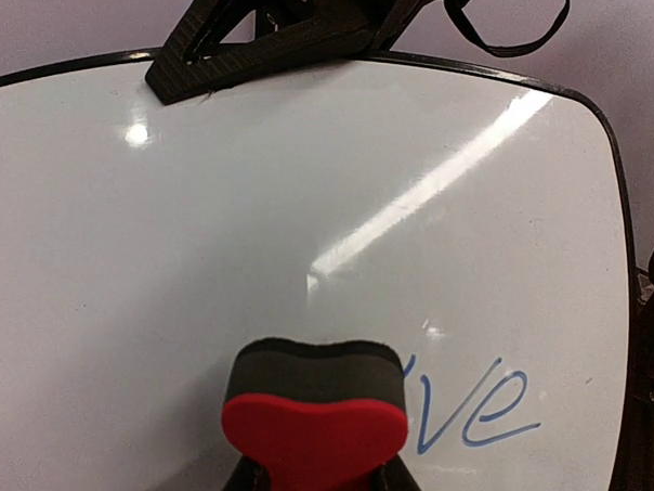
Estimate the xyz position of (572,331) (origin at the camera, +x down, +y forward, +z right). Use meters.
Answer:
(0.032, 0.120, 0.095)

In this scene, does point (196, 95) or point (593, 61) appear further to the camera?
point (593, 61)

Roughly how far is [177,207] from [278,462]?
7.9 cm

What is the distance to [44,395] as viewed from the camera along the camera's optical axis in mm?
96

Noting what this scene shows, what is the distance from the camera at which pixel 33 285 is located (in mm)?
100

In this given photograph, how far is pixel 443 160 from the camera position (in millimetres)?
120

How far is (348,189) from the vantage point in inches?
4.52

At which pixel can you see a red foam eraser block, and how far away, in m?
(314, 420), 0.063 m

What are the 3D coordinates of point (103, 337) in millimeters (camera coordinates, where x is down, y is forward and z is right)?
(30, 102, -72)

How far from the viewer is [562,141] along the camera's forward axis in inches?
5.04

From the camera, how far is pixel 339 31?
0.349 ft

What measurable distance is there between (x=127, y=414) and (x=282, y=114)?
111mm

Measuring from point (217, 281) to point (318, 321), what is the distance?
1.29 inches

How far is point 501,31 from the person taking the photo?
0.444 metres

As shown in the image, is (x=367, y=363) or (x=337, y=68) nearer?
(x=367, y=363)

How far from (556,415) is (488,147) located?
0.106 metres

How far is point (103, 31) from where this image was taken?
401 millimetres
